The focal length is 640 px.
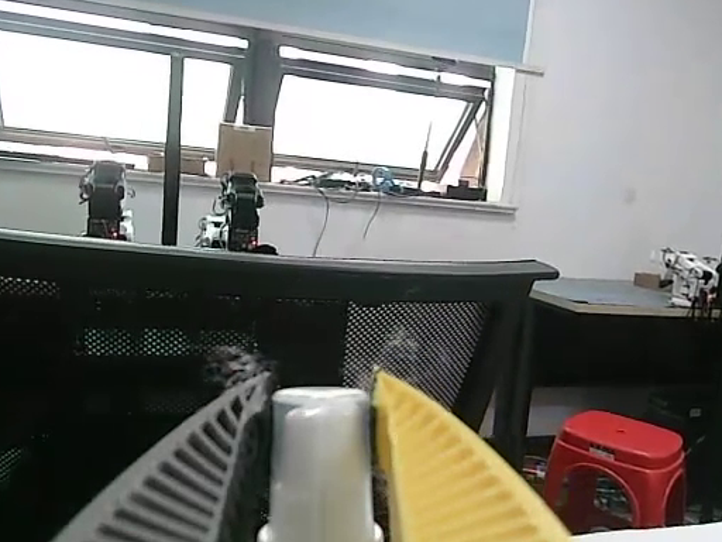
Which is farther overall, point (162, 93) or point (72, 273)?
point (162, 93)

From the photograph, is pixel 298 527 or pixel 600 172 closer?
pixel 298 527

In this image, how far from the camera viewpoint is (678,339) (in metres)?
2.551

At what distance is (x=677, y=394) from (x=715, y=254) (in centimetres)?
73.0

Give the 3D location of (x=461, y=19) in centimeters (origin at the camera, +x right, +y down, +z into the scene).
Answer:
(37.5, -93.7, 236.9)

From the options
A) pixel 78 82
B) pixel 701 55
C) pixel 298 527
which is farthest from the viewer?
pixel 701 55

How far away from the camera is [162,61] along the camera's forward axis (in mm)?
2176

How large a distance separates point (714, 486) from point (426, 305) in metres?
2.114

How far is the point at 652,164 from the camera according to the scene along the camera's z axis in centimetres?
271.8

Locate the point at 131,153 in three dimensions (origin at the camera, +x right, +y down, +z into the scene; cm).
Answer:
(-79.6, -40.9, 218.5)

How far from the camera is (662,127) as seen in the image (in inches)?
106.75

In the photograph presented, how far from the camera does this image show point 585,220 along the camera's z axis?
265.3cm

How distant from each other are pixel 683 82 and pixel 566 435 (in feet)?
5.735

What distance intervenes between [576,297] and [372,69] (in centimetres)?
111.0

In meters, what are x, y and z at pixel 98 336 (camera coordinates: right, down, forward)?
(-0.191, 0.048, 0.458)

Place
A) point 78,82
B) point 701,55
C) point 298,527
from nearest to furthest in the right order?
point 298,527 → point 78,82 → point 701,55

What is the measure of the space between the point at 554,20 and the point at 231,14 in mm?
1258

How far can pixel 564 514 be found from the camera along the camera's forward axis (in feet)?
5.961

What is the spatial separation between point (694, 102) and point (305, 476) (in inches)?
121.27

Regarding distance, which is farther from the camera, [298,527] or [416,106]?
[416,106]

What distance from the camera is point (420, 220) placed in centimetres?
240.2

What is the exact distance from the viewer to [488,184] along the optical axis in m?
2.597

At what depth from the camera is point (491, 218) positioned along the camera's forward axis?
2.508 m
